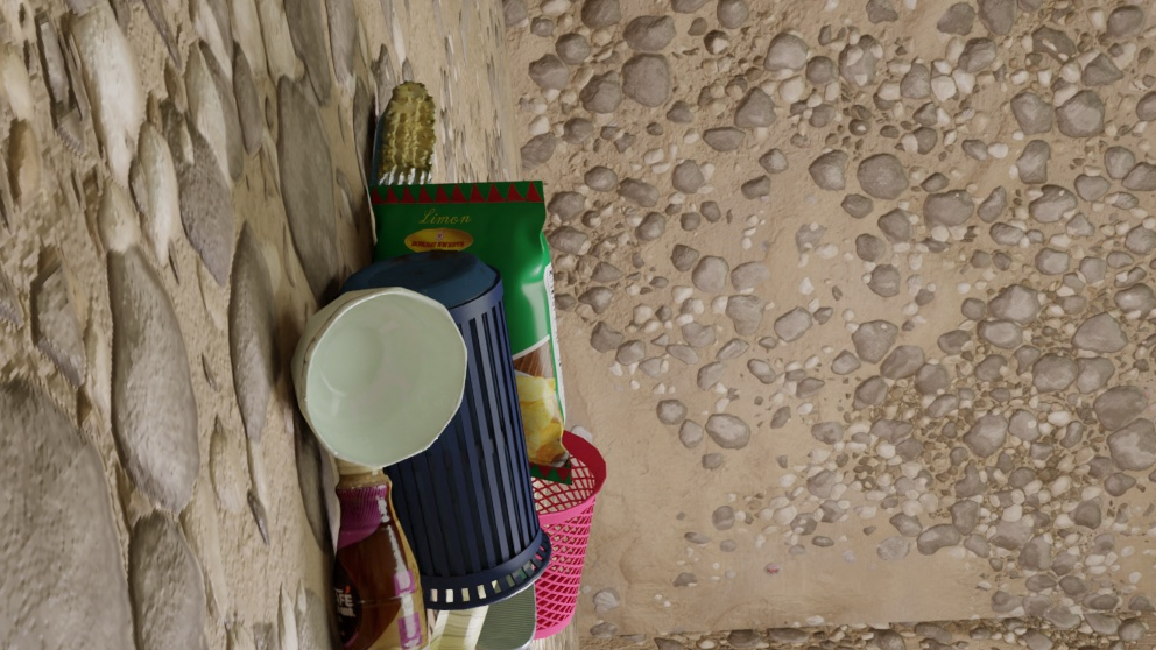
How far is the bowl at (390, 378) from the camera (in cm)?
69.3
